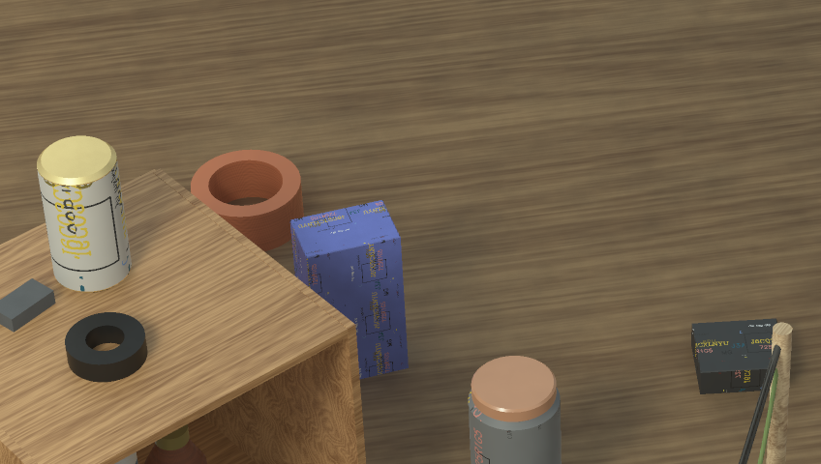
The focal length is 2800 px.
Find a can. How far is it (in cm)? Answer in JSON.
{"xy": [84, 214], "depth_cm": 229.5}
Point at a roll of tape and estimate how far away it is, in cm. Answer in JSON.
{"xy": [253, 182], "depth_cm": 288.6}
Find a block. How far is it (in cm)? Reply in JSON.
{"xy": [25, 304], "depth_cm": 232.2}
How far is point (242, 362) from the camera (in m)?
2.27
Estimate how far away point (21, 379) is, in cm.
227.0
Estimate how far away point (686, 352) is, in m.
2.68
